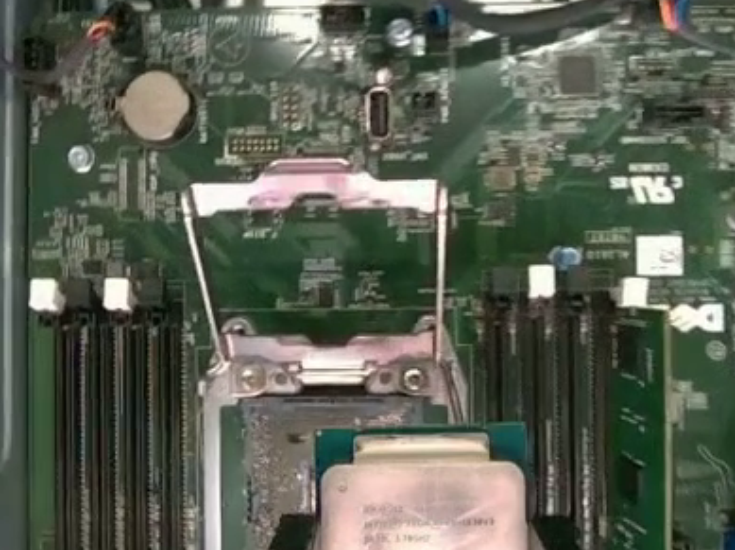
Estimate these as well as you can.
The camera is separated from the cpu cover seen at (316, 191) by 0.213 m.
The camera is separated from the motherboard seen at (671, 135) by 0.214 m.
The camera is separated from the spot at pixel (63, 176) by 0.222 m.
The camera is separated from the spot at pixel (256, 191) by 0.214 m.
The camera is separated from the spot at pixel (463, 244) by 0.217 m.
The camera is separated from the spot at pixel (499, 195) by 0.216 m.
